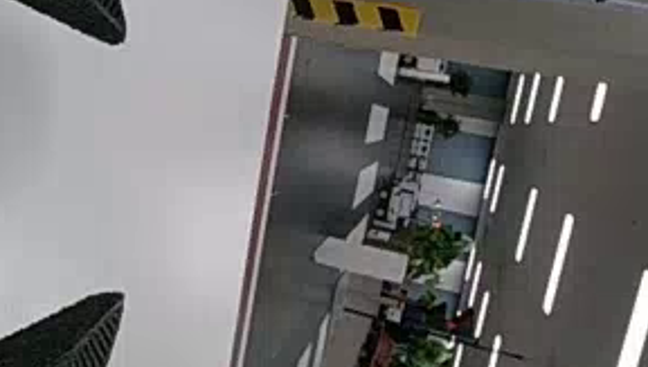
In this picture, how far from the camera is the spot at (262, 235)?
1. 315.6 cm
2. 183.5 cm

1.

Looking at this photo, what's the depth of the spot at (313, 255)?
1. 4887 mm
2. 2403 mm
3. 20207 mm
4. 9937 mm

1.

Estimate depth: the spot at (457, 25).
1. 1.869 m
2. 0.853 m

1.

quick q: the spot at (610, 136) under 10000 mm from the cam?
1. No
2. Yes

2.

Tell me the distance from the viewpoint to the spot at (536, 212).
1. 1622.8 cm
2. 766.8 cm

2.

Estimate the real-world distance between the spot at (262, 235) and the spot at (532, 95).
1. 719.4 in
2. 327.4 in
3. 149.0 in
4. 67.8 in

2.

